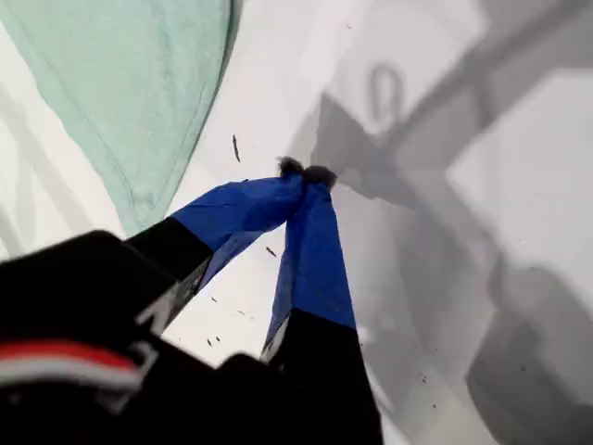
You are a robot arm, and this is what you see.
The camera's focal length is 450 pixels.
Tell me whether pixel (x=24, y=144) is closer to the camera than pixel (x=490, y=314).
No.
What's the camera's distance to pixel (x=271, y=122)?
203 mm.
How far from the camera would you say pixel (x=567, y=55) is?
123 mm.
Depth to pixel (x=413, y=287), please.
175 mm.
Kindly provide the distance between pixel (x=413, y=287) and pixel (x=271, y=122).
94 mm.
